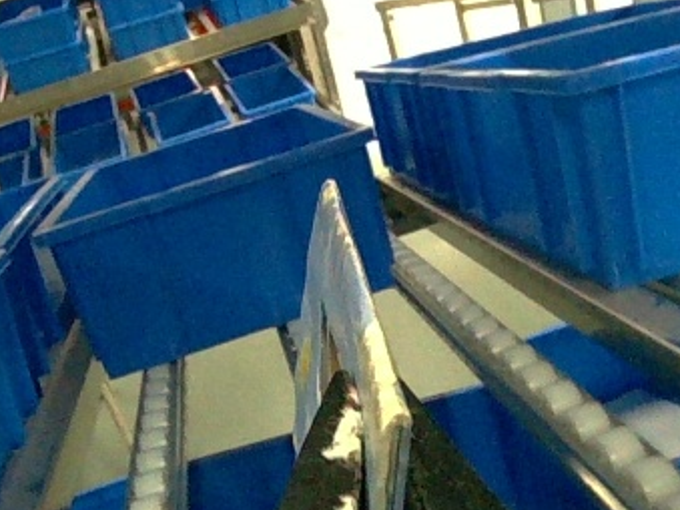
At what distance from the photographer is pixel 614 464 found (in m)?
0.483

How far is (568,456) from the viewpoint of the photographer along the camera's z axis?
535mm

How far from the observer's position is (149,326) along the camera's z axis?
78.4cm

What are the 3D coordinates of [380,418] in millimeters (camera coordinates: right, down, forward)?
(4, 16, 82)

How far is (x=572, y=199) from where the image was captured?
2.050 ft

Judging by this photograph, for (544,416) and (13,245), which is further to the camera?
(13,245)

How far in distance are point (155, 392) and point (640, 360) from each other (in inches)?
17.09

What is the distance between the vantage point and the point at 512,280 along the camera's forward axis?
795mm

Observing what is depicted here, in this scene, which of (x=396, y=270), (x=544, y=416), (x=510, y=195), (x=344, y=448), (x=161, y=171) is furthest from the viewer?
(x=161, y=171)

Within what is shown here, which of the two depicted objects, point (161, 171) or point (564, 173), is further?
point (161, 171)

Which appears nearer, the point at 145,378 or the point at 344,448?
the point at 344,448

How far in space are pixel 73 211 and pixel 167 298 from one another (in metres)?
0.185

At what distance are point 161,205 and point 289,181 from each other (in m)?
0.126

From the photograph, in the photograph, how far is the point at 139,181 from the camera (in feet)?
3.539

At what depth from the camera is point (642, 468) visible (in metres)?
0.470

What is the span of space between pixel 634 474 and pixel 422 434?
0.428m

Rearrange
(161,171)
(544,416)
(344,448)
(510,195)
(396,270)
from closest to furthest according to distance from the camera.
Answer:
(344,448) < (544,416) < (510,195) < (396,270) < (161,171)

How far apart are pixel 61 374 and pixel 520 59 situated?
59.3cm

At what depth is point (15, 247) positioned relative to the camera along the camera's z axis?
77.0 cm

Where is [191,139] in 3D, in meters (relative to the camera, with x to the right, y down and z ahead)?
(-0.205, -0.159, 1.098)

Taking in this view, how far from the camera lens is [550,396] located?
1.883 ft

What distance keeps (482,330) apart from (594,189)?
0.169 metres

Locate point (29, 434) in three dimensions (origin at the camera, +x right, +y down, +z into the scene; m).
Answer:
(-0.263, 0.152, 0.674)
